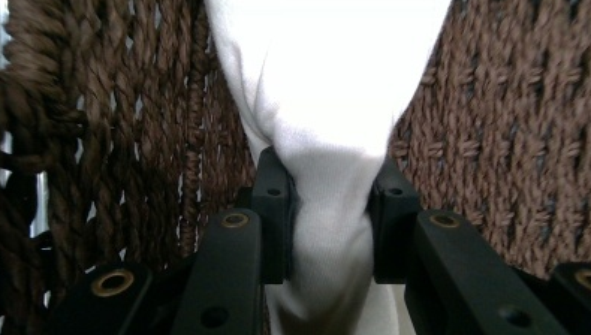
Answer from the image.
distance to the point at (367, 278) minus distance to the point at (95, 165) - 0.8 inches
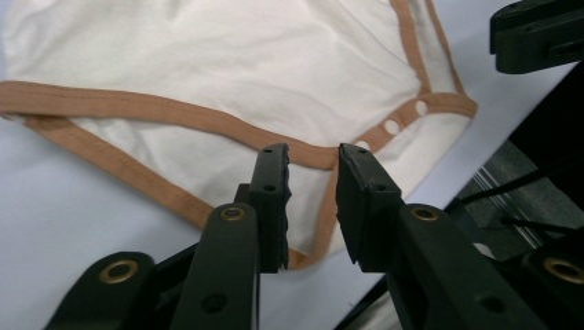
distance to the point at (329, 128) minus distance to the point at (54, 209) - 2.0 inches
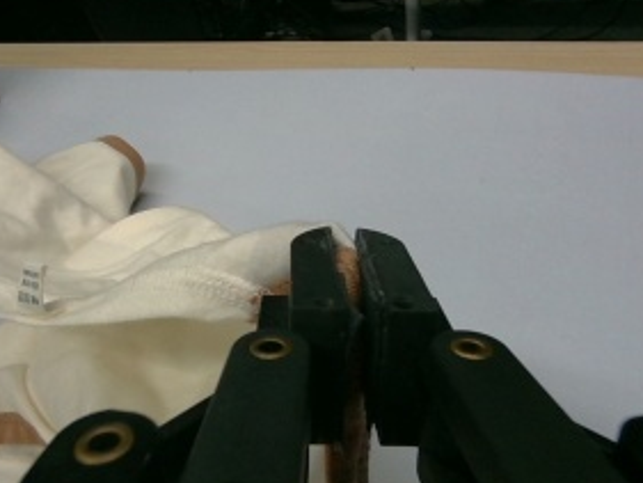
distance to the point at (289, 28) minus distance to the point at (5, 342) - 66.9 inches
